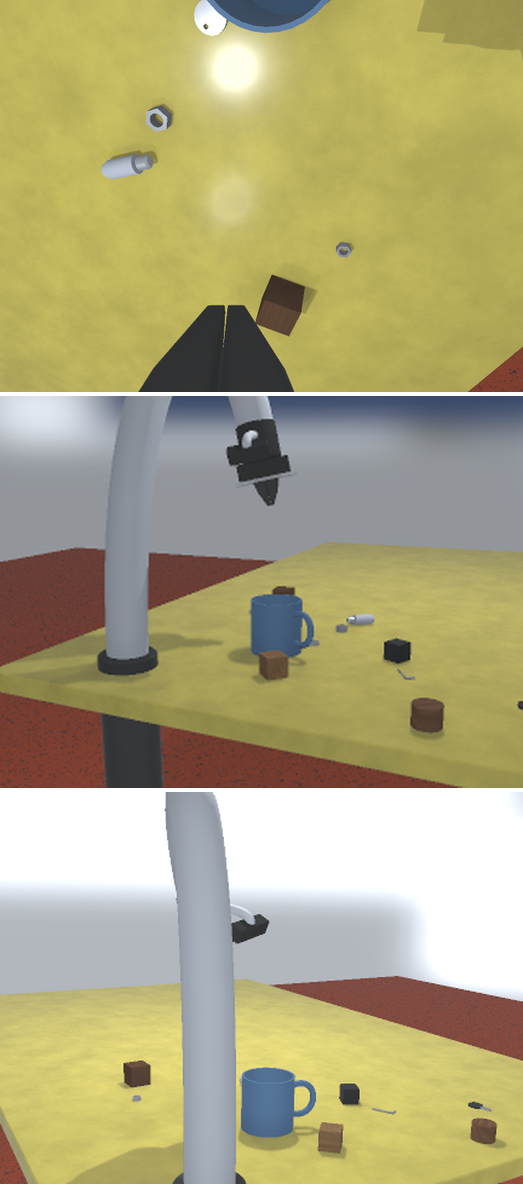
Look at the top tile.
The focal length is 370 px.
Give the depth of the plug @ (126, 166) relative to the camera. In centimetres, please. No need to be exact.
35
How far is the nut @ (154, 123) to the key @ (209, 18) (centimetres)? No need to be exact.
10
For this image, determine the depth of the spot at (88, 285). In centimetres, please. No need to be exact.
47
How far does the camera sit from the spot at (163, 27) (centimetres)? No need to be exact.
30
